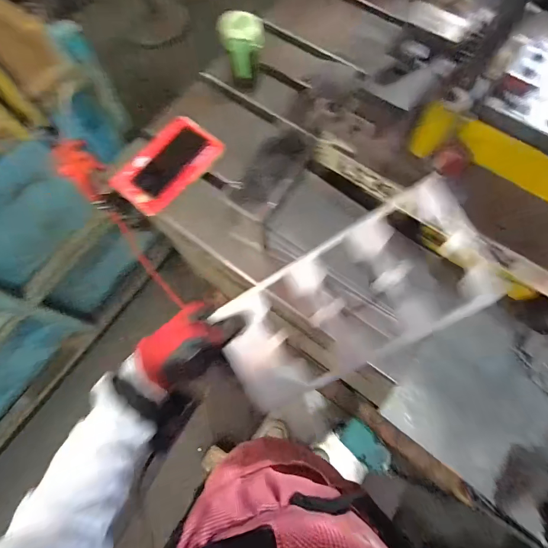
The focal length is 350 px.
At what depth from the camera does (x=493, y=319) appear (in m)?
0.544

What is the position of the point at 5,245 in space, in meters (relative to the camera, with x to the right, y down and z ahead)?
(-0.758, -0.081, 0.975)

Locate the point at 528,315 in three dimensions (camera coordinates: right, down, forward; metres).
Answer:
(0.423, 0.068, 0.575)

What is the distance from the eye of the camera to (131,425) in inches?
13.60

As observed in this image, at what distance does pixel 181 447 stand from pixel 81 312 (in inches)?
25.78

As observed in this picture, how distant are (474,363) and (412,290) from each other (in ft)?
1.029

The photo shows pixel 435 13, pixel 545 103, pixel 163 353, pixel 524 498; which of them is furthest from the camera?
pixel 435 13

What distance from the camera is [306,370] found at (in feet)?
1.154

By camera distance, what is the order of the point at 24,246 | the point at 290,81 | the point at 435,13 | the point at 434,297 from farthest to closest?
the point at 24,246 > the point at 290,81 > the point at 435,13 > the point at 434,297

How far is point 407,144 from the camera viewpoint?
51.8 cm

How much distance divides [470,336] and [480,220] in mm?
192

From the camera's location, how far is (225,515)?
1.309ft

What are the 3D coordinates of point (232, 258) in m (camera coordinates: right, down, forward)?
(-0.081, -0.031, 0.679)

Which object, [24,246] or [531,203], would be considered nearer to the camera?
[531,203]

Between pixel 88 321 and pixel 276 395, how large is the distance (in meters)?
1.313

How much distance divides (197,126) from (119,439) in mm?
582

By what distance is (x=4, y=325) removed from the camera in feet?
3.610

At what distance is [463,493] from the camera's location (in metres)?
0.481

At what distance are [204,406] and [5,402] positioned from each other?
2.475ft

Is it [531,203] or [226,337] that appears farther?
[531,203]

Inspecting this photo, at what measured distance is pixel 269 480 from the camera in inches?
17.67

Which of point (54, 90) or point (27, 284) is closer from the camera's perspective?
point (54, 90)

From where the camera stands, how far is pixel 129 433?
34.3 cm
